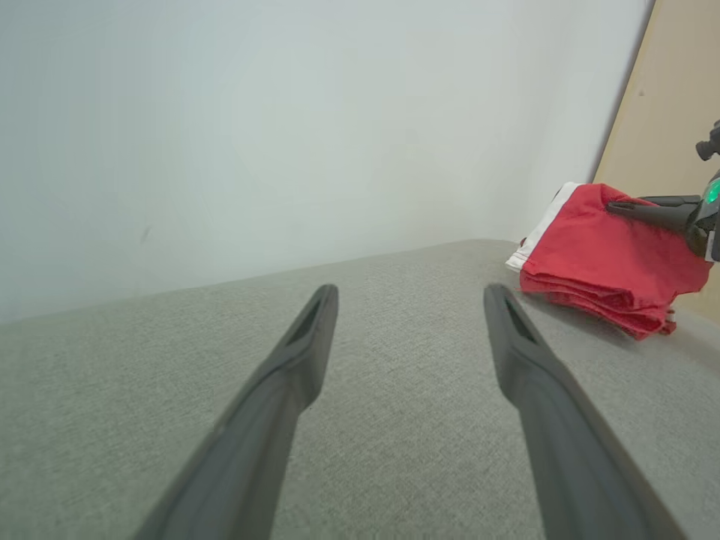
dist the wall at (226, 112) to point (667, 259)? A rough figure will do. The distance separating the wall at (226, 112) and point (667, 259) is roughly 46 centimetres.
